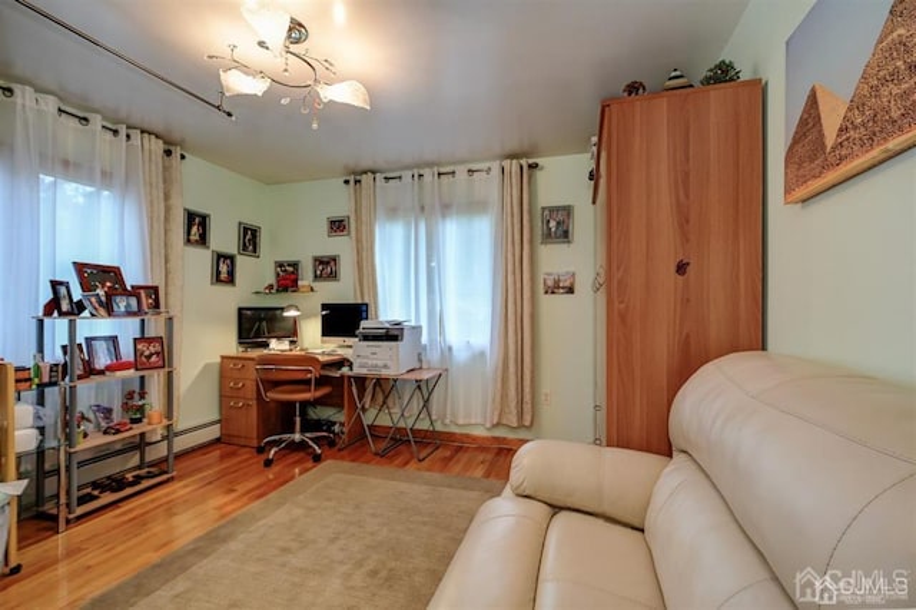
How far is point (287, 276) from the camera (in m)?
3.965
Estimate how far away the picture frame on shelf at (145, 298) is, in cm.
260.2
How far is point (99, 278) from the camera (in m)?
2.385
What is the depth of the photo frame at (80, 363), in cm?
224.4
